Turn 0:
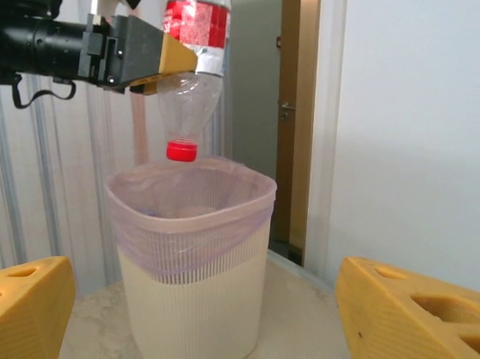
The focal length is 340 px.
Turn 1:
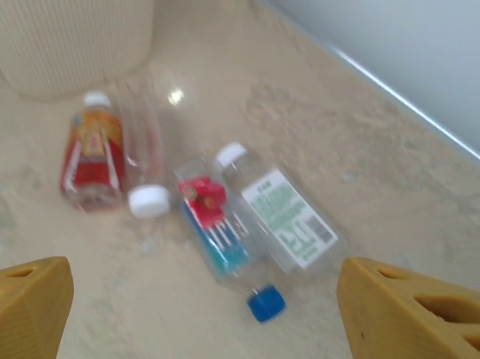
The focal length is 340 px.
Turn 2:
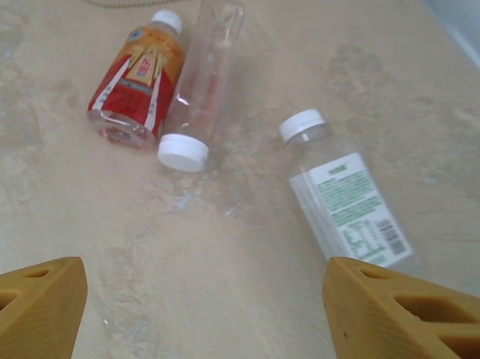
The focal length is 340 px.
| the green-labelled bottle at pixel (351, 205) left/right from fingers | Right: 12.1 cm |
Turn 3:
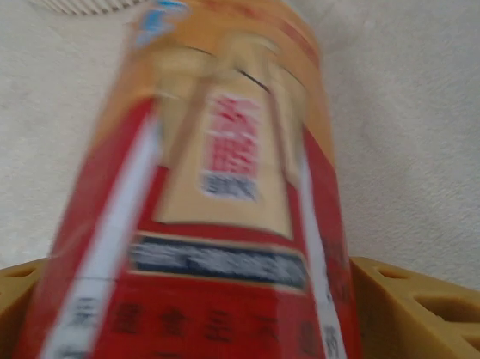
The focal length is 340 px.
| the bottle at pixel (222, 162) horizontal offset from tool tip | Right: 0.3 cm |
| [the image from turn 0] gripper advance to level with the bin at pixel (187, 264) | 26.7 cm |
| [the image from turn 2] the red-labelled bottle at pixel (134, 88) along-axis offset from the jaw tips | 19.0 cm |
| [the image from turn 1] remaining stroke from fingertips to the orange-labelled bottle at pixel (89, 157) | 21.9 cm |
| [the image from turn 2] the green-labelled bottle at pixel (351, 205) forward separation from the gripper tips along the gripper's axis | 16.3 cm |
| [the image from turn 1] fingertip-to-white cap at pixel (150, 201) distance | 23.2 cm |
